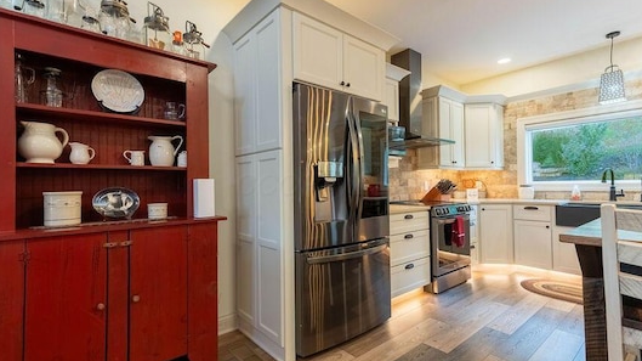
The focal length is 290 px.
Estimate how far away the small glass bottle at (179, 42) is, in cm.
200.0
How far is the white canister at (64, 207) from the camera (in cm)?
156.0
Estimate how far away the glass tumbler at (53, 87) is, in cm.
163.9
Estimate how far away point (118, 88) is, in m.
1.805
